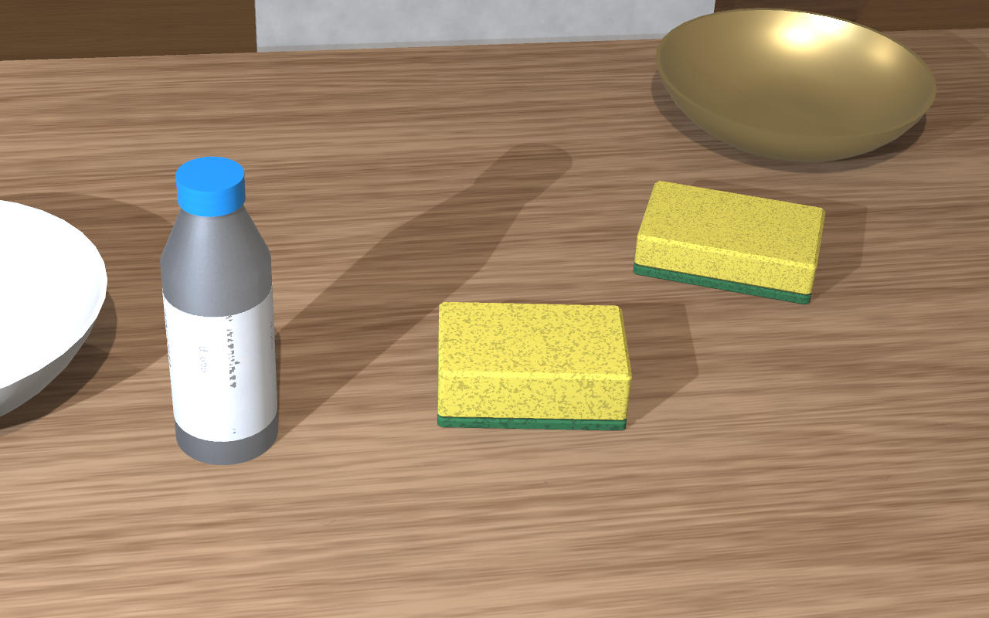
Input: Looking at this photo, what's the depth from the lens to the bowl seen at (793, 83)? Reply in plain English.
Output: The depth of the bowl seen at (793, 83) is 1.116 m.
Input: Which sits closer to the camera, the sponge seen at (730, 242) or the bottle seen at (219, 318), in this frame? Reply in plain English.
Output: Comparing the sponge seen at (730, 242) with the bottle seen at (219, 318), the nearer to the camera is the bottle.
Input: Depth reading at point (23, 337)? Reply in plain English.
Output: Along the camera's viewing axis, point (23, 337) is 0.843 m out.
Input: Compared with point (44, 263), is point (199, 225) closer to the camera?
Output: yep
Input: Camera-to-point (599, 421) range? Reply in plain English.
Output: The distance between the lens and point (599, 421) is 0.809 m.
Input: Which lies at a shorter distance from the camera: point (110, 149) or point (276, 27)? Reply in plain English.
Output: Looking at point (110, 149) and point (276, 27), the camera sits closer to point (110, 149).
